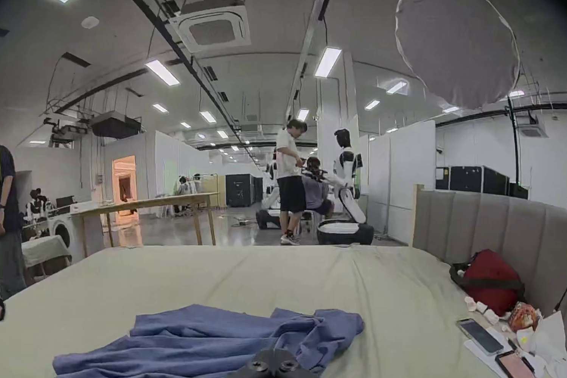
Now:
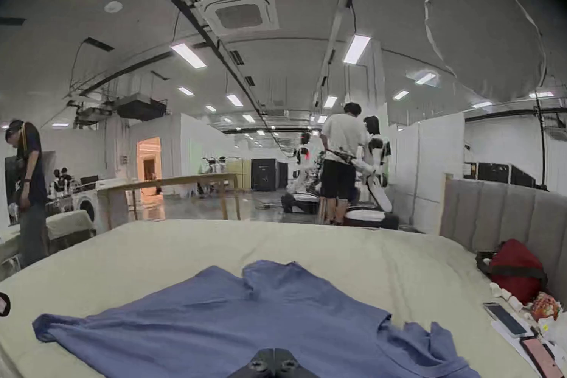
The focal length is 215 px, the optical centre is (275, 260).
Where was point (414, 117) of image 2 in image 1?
[386, 126]
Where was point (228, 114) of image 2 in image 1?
[202, 130]
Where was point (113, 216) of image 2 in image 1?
[88, 239]
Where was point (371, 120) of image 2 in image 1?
[341, 133]
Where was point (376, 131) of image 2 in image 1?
[347, 144]
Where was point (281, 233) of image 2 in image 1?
[254, 257]
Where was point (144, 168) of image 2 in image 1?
[120, 186]
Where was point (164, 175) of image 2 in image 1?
[139, 194]
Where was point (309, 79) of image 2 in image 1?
[282, 93]
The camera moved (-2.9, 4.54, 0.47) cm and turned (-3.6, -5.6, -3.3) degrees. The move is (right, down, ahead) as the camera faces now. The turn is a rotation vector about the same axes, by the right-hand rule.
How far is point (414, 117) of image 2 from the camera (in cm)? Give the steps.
In image 1: (386, 126)
Lens distortion: too large to triangulate
Depth ~ 571.1 cm
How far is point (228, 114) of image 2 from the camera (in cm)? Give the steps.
In image 1: (202, 130)
Lens distortion: too large to triangulate
Depth ~ 669.8 cm
